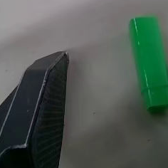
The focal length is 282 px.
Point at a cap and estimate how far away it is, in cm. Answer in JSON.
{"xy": [150, 63], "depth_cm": 9.9}
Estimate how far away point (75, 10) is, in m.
0.117
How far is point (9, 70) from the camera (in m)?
0.108
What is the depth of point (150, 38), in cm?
10.3
